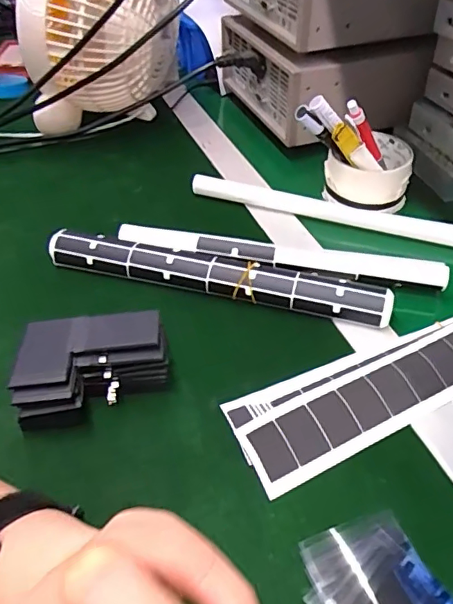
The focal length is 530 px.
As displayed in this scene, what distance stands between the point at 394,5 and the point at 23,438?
538 mm

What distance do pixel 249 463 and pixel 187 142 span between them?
1.454ft

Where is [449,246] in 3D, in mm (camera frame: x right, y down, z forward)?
(217, -54, 508)

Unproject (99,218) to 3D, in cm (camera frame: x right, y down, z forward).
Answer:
(-12.7, -8.4, 53.6)

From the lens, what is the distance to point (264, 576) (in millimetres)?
299

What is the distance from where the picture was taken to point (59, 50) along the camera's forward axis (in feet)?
1.89

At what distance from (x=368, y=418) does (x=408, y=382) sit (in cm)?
4.4

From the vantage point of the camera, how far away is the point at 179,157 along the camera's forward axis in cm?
63.4

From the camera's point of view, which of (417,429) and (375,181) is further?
(375,181)

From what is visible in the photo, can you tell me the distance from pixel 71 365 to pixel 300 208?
0.963ft

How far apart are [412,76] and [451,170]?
0.417 ft

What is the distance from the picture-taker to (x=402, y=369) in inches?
15.30

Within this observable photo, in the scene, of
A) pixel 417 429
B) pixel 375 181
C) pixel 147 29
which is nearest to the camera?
pixel 417 429

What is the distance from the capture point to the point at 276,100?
0.63 m

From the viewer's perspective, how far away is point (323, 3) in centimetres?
51.6

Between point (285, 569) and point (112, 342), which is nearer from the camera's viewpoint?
point (285, 569)

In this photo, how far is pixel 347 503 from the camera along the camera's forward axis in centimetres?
32.7

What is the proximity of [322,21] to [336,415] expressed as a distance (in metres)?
0.40

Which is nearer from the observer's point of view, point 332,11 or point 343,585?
point 343,585

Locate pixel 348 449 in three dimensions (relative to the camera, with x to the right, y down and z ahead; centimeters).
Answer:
(8.0, 9.6, 35.0)

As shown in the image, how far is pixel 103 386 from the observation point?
0.38 meters

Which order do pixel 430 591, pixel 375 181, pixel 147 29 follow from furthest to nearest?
1. pixel 147 29
2. pixel 375 181
3. pixel 430 591

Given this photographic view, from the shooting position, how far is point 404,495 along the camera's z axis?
33.2 cm
